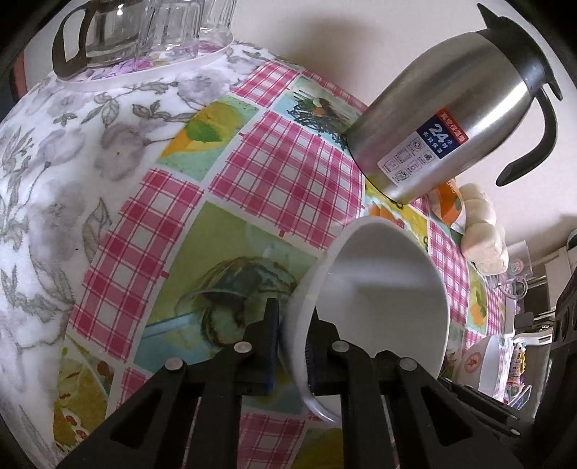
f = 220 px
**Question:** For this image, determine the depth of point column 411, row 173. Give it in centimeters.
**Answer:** 19.0 cm

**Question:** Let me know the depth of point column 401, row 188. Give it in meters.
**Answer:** 0.212 m

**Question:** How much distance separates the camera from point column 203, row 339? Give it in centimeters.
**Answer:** 11.6 cm

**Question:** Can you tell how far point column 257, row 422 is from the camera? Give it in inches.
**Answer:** 4.3 in

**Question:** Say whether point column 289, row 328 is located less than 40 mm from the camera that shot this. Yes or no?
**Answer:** no

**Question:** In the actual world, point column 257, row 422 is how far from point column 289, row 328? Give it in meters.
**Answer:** 0.086 m

